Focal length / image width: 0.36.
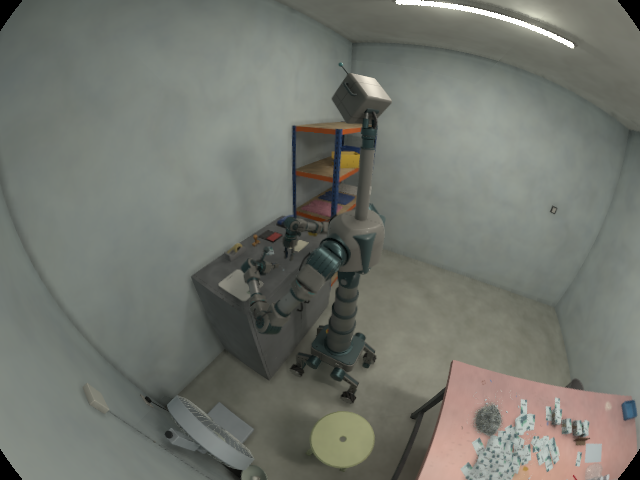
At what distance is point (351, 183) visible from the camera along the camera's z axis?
287.1 cm

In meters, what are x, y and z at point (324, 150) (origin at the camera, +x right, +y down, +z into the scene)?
(0.046, -0.913, 2.231)

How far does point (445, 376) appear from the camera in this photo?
1.506m

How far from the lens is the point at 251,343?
4.027 ft

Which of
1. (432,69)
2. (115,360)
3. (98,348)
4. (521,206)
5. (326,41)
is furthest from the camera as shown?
(521,206)

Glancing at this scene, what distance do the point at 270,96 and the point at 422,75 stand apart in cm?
165.2

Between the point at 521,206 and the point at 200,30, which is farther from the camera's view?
the point at 521,206

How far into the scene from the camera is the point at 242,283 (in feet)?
3.960

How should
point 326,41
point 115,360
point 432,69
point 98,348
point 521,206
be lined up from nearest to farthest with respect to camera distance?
point 98,348 < point 115,360 < point 326,41 < point 432,69 < point 521,206

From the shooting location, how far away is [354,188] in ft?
8.434

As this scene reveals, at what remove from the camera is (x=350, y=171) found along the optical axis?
188.8 centimetres

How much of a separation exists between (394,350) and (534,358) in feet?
5.483

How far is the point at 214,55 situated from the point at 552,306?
4445 millimetres

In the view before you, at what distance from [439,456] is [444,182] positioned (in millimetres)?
2463

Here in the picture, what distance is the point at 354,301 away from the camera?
1127mm

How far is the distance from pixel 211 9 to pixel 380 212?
8.871ft

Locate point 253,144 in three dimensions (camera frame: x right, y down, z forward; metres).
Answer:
(-0.439, -0.631, 1.389)

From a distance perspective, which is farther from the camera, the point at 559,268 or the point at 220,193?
the point at 559,268

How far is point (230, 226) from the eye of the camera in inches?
57.12

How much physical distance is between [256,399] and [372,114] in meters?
1.859

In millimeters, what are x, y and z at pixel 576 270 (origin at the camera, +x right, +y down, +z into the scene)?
(3309, 394, 1607)

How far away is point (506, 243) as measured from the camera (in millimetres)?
2119

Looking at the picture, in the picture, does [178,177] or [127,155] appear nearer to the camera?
[127,155]
